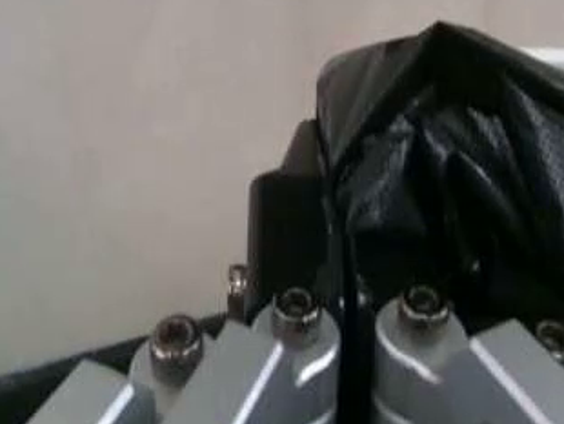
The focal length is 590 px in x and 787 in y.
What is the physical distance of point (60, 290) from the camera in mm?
459

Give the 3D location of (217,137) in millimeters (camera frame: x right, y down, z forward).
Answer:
(-47, -41, 432)

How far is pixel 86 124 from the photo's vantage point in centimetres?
39.9

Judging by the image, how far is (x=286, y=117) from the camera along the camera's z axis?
0.442 meters

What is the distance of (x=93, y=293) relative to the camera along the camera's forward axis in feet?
1.536

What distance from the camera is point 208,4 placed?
38.2 cm

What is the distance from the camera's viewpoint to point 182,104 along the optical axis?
1.353ft

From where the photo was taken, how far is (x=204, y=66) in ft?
1.321

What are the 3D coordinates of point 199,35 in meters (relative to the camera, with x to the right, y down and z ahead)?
(-0.056, -0.089, 0.391)

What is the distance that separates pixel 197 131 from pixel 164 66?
47 millimetres

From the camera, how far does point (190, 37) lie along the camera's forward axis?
39.0cm

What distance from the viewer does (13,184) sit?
1.327ft

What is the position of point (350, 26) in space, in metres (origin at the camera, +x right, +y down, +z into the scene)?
(0.049, -0.100, 0.420)
